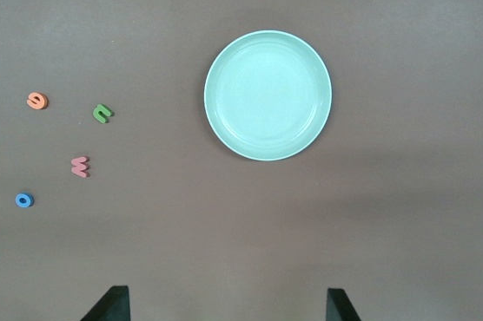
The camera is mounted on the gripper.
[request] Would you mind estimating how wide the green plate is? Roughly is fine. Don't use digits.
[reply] twenty centimetres
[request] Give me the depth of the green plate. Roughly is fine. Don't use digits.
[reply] fifty-four centimetres
